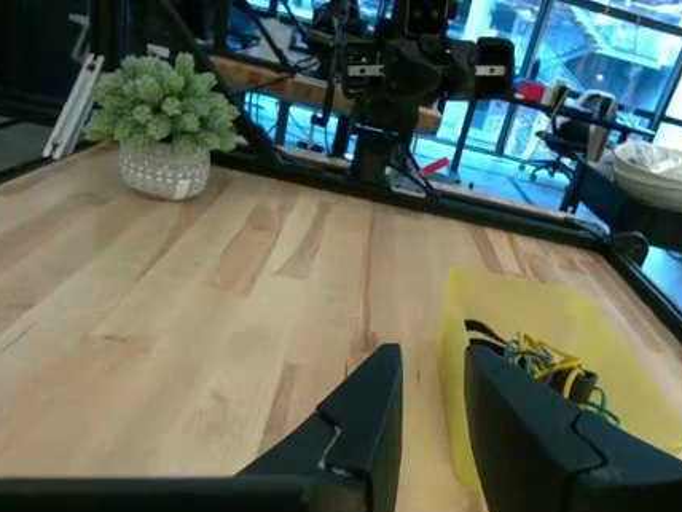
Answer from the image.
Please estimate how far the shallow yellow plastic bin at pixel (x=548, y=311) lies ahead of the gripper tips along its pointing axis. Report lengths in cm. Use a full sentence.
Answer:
Looking down the gripper's axis, the fingertips are behind the shallow yellow plastic bin at pixel (x=548, y=311) by 30.8 centimeters.
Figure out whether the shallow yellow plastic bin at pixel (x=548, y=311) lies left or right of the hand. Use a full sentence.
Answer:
To center on the shallow yellow plastic bin at pixel (x=548, y=311), the arm must translate right.
